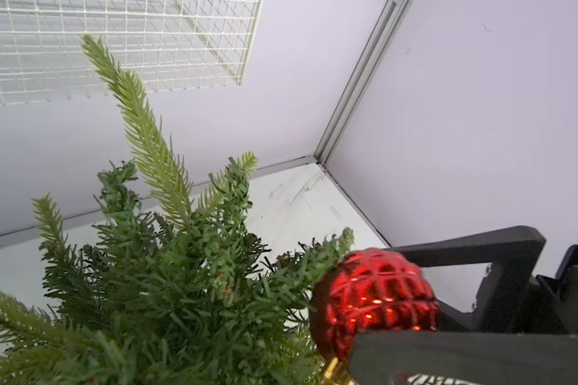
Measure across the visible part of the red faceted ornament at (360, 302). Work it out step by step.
Real span ≈ 4.8 cm
Opposite edges: (311, 321), (424, 279)
Span in pixels = √((424 − 311)² + (321 − 279)²) = 121 px
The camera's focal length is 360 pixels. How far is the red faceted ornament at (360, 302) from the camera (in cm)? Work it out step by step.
Distance from the camera = focal length × real span / span in pixels = 360 × 4.8 / 121 = 14.3 cm
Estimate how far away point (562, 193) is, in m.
0.553
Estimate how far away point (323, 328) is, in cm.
14.2
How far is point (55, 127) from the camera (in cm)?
44.7
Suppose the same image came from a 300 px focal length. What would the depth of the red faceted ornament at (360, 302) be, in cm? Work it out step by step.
Distance from the camera = focal length × real span / span in pixels = 300 × 4.8 / 121 = 11.9 cm
